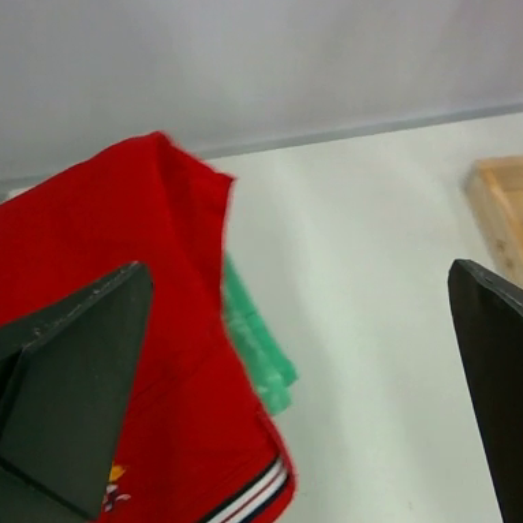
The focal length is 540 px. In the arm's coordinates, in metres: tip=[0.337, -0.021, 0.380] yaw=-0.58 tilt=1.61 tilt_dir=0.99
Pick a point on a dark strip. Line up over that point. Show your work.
Dark strip: at (269, 466)
Where the gripper would land: (297, 492)
Error right in the image ≈ -0.016 m
Error up in the image ≈ 0.010 m
Image right, in the arm's axes = (cos(yaw), sin(yaw)) = (cos(-0.58), sin(-0.58)) = (0.836, -0.548)
Image up, in the arm's axes = (-sin(yaw), cos(yaw)) = (0.548, 0.836)
Move = error right × image right + error up × image up = -0.016 × (0.836, -0.548) + 0.010 × (0.548, 0.836) = (-0.008, 0.017) m
Target = tip + move = (0.337, -0.021) + (-0.008, 0.017) = (0.329, -0.004) m
Length of the move = √((-0.008)² + 0.017²) = 0.019 m
Already lined up (within 0.02 m)? 0.019 < 0.02, so yes
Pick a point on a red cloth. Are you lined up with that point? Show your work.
Red cloth: at (200, 444)
Where the gripper would land: (297, 492)
Error right in the image ≈ -0.055 m
Error up in the image ≈ 0.017 m
Image right, in the arm's axes = (cos(yaw), sin(yaw)) = (cos(-0.58), sin(-0.58)) = (0.836, -0.548)
Image up, in the arm's axes = (-sin(yaw), cos(yaw)) = (0.548, 0.836)
Move = error right × image right + error up × image up = -0.055 × (0.836, -0.548) + 0.017 × (0.548, 0.836) = (-0.037, 0.044) m
Target = tip + move = (0.337, -0.021) + (-0.037, 0.044) = (0.300, 0.023) m
Length of the move = √((-0.037)² + 0.044²) = 0.057 m
Lined up (within 0.02 m)? 0.057 ≥ 0.02, so no
